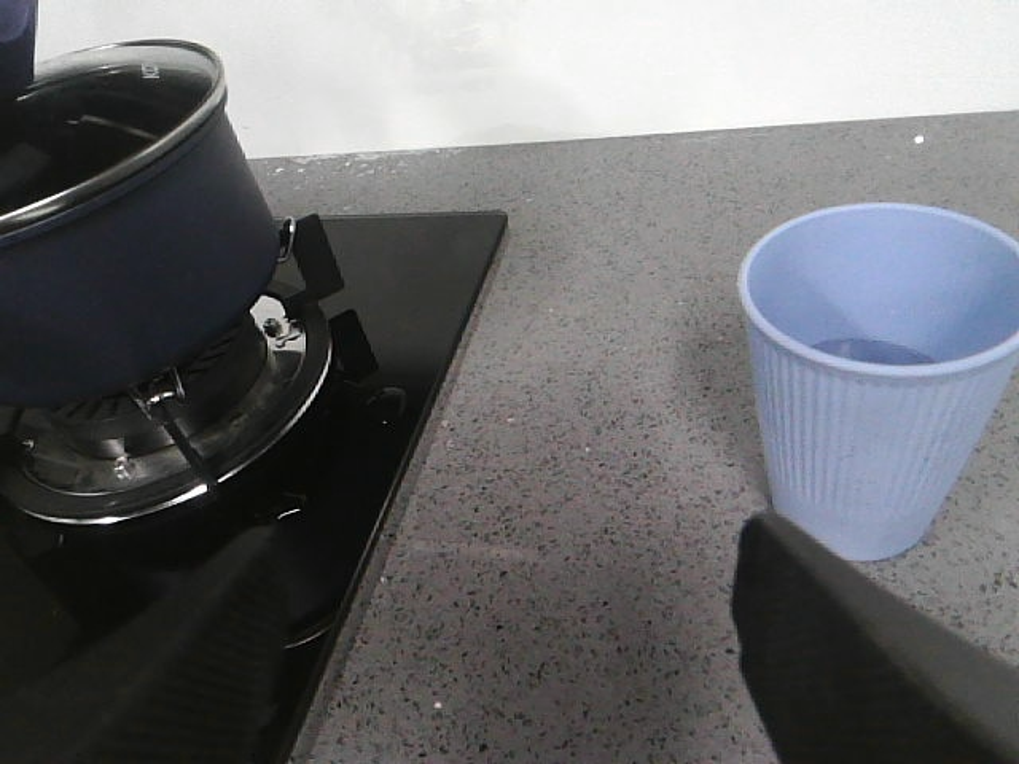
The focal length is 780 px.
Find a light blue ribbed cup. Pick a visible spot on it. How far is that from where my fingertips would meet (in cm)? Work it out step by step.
Where the fingertips would meet: pixel (524, 578), depth: about 11.7 cm
Light blue ribbed cup: pixel (882, 306), depth: about 27.7 cm
Ahead = object depth - fingertip depth = 27.7 - 11.7 = 16.0 cm
Right of the fingertips: about 13.0 cm
Down from the fingertips: about -5.2 cm
Total distance = sqrt(ahead^2 + right^2 + down^2) = sqrt(16.0^2 + 13.0^2 + (-5.2)^2) = 21.3 cm
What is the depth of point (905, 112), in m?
0.51
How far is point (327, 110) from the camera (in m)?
0.58
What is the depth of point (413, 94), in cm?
56.2
